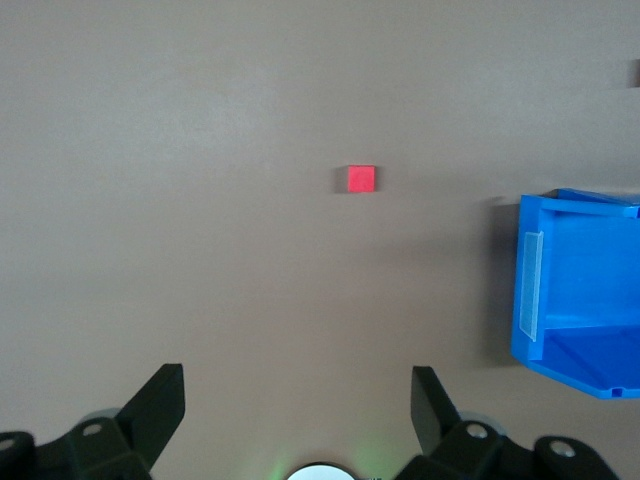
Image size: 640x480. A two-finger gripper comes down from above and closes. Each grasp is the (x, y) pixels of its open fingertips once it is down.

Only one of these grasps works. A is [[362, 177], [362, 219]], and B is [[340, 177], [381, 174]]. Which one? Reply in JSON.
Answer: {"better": "B", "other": "finger_hits_object"}

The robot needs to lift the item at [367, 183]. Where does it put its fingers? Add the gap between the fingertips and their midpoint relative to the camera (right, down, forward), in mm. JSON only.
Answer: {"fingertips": [[341, 177], [380, 177]], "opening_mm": 55, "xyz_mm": [54, -96, 558]}

